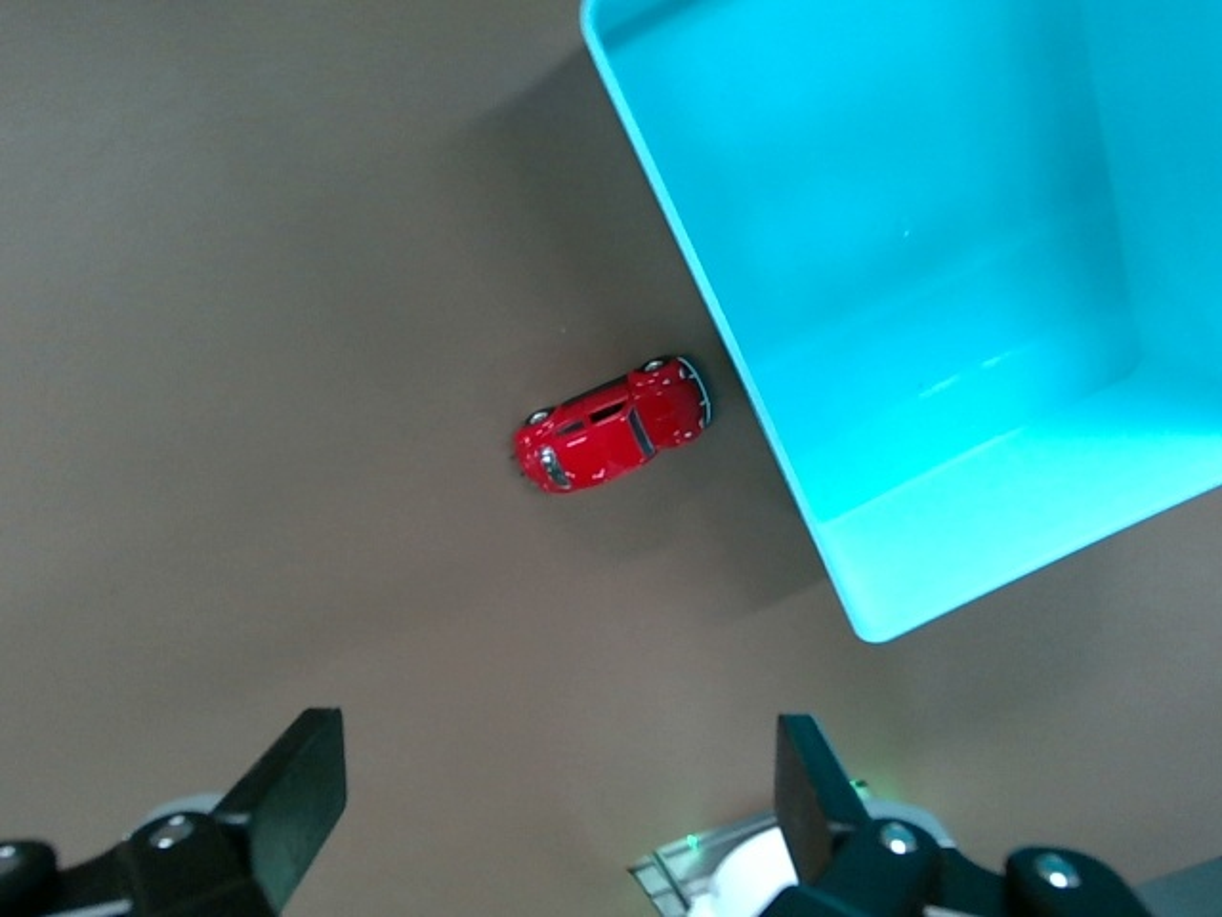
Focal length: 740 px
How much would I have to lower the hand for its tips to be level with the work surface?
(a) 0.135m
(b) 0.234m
b
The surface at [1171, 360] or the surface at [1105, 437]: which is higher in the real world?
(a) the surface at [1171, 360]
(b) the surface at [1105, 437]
b
